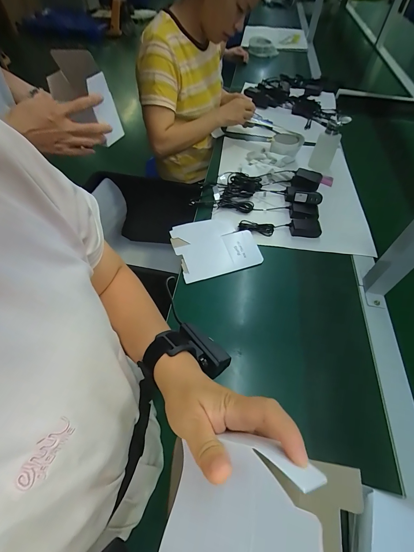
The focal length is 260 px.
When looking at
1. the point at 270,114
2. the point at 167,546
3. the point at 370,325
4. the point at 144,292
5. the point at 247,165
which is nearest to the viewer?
the point at 167,546

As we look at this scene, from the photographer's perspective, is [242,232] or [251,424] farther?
[242,232]

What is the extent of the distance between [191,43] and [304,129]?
0.514 meters

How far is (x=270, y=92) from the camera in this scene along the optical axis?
1.086 metres

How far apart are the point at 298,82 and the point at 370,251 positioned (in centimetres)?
96.4

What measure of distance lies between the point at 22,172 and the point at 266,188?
27.68 inches

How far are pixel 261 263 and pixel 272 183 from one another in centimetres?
30.9

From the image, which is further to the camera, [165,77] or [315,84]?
[315,84]

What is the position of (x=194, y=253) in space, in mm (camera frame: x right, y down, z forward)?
(-28, -53, 617)

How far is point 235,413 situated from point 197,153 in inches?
37.70

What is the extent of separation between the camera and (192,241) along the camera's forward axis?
638mm

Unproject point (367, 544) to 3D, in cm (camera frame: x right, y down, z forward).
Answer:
(18.7, 31.4, 30.7)

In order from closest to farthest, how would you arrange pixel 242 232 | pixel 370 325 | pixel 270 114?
1. pixel 370 325
2. pixel 242 232
3. pixel 270 114

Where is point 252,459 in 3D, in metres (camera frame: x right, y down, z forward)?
(0.029, 0.116, 0.166)

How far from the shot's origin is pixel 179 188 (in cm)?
95.5

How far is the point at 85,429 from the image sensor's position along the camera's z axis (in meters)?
0.189

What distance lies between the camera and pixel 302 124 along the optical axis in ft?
3.412

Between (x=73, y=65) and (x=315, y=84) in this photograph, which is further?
(x=315, y=84)

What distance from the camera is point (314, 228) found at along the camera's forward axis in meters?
0.661

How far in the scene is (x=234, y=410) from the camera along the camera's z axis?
0.199 metres

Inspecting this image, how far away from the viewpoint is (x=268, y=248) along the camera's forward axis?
0.647m

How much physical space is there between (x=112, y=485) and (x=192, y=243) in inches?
18.90

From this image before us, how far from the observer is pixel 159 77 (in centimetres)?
71.2
